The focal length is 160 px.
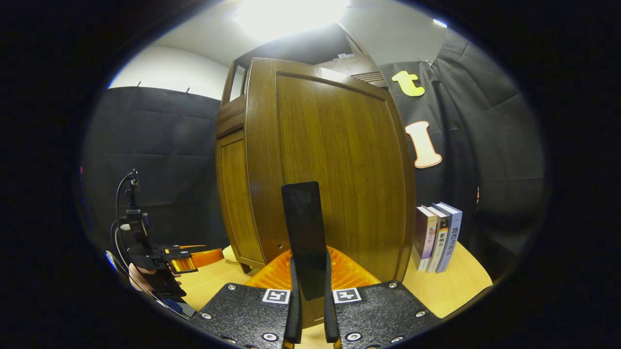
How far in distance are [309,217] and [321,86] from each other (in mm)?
206

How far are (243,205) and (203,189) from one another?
846 millimetres

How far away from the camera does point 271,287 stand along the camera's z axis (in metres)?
0.074

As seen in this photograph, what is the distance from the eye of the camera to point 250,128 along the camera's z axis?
0.150 metres

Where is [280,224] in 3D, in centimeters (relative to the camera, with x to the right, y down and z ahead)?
(-3.5, 5.7, 16.1)

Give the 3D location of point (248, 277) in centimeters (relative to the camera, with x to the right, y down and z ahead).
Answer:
(-24.3, 42.9, 44.2)

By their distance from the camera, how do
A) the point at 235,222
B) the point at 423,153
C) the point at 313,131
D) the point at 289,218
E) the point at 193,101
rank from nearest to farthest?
the point at 289,218, the point at 313,131, the point at 235,222, the point at 423,153, the point at 193,101

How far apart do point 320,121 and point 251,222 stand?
1.231 feet

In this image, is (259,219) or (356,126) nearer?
(259,219)

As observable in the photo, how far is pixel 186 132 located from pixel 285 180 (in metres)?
1.269

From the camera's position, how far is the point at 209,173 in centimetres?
104.6

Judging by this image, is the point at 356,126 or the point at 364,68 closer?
the point at 356,126

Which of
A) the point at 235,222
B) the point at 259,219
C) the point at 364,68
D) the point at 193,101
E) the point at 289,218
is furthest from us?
the point at 193,101

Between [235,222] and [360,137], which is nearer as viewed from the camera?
[360,137]

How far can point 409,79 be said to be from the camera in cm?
68.0

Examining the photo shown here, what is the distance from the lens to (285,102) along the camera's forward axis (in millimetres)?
173

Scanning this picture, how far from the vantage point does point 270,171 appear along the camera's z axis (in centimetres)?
16.2

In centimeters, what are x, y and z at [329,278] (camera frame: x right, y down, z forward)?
(1.2, 7.9, 8.7)

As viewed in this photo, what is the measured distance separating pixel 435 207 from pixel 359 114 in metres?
0.436

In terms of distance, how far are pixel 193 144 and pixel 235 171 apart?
0.909m

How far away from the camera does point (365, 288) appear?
2.58 inches

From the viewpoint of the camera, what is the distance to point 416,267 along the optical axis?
0.358 metres

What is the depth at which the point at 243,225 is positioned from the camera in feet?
1.418
